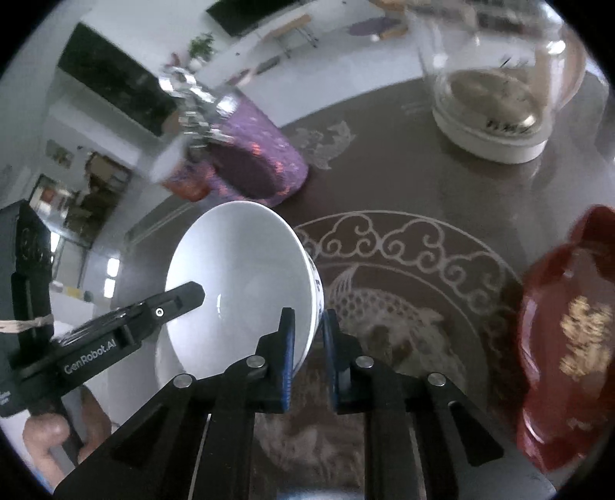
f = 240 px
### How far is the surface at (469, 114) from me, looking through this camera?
14.0 centimetres.

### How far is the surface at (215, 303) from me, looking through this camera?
16.7 centimetres.

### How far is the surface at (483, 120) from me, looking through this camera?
13.1 centimetres.

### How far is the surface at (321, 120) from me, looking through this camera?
29.3 centimetres.

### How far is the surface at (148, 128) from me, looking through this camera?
241.7 centimetres.

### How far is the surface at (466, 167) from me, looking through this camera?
17.5 centimetres.

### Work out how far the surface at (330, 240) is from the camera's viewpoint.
22.4 centimetres.

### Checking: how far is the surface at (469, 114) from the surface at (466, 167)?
5.4 centimetres.

